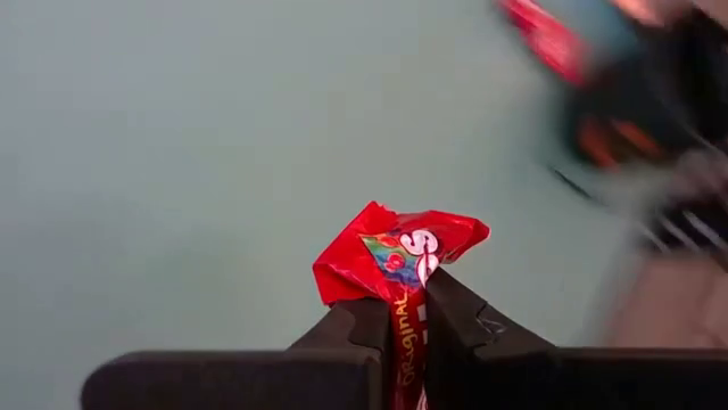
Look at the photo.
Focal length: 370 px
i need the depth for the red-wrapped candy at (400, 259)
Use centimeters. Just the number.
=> 8.7
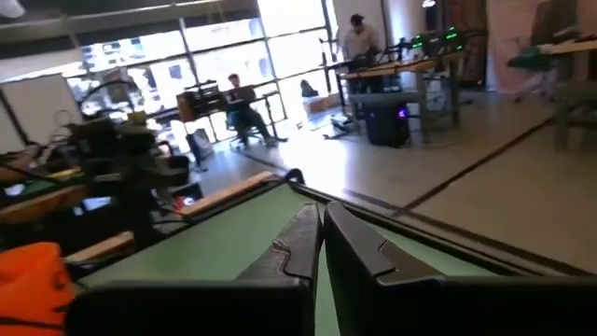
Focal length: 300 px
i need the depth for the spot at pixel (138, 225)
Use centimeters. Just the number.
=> 67.4
